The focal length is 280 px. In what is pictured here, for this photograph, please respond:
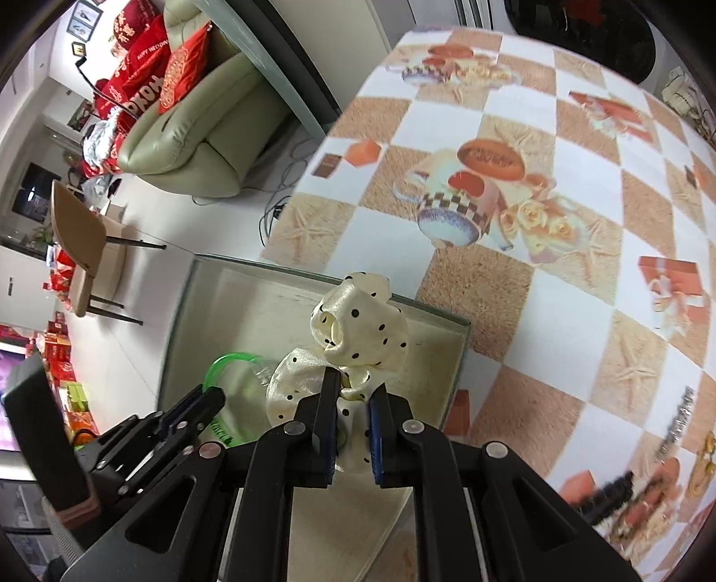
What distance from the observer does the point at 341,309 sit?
9.7 cm

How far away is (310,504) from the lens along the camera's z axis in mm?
157

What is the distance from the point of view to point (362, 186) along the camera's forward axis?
0.646ft

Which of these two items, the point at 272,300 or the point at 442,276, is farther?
the point at 272,300

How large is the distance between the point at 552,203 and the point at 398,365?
6.21 inches

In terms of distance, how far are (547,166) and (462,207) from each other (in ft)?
0.272

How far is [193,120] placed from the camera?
0.515 m

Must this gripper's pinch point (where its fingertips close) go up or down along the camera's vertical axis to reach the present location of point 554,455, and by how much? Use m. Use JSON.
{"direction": "down", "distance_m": 0.055}

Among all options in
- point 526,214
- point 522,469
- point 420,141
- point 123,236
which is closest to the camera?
point 522,469

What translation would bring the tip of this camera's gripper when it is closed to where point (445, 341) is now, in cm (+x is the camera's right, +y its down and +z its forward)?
(5.3, -1.6, 2.1)

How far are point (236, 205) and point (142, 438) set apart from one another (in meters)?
1.128

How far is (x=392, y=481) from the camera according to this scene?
64 mm

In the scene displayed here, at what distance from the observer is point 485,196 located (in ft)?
0.531

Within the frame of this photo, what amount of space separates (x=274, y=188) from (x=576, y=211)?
41.86 inches

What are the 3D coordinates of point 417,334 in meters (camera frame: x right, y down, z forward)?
(0.039, 0.017, 0.157)

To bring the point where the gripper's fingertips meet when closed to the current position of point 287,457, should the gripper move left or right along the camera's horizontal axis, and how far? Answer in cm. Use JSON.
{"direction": "left", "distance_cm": 1.8}

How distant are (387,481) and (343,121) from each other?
270 millimetres

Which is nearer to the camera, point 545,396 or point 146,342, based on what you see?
point 545,396

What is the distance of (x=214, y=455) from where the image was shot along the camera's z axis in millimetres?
62

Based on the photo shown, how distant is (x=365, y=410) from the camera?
0.323 ft

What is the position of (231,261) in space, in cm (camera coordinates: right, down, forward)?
(-8.6, -3.2, 18.4)

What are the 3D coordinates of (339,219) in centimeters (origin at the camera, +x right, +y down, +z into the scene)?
(-0.8, -6.4, 19.8)

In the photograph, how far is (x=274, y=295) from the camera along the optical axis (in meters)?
0.201

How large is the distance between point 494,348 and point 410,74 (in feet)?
0.891

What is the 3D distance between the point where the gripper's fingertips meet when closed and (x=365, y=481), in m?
0.079

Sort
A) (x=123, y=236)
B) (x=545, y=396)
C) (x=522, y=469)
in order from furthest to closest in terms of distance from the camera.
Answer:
1. (x=123, y=236)
2. (x=545, y=396)
3. (x=522, y=469)

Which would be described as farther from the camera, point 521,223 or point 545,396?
point 521,223
